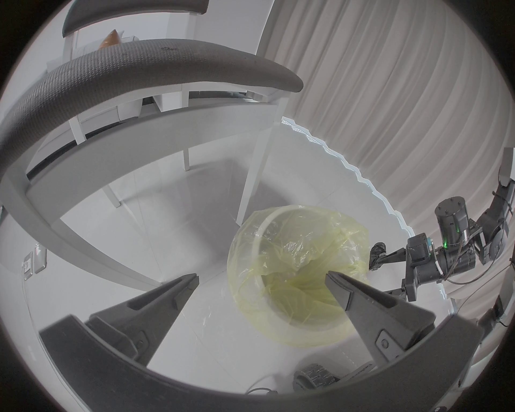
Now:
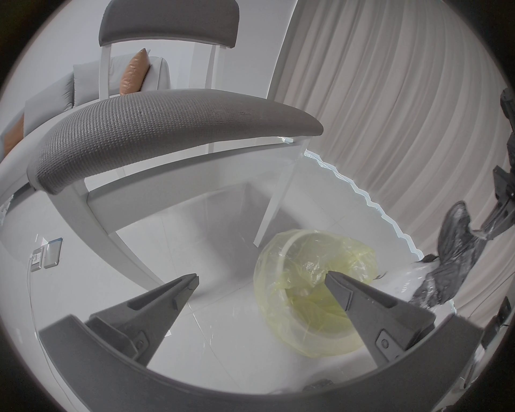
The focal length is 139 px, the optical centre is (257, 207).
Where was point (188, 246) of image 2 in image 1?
[167, 230]
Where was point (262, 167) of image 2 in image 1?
[226, 130]
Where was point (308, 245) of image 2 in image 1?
[290, 223]
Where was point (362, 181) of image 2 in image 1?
[353, 156]
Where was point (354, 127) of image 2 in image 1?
[345, 100]
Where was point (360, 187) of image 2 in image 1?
[351, 162]
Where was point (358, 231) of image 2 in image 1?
[348, 207]
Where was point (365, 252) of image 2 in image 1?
[356, 230]
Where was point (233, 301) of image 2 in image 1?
[217, 285]
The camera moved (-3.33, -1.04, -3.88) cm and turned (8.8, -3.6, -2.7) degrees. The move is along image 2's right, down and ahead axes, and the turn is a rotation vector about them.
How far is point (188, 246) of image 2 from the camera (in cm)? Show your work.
Same point in image 1: (167, 230)
Lens distortion: too large to triangulate
Estimated depth ~ 45.4 cm
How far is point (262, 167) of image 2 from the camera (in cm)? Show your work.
Same point in image 1: (226, 130)
Lens distortion: too large to triangulate
Estimated depth ~ 21.6 cm
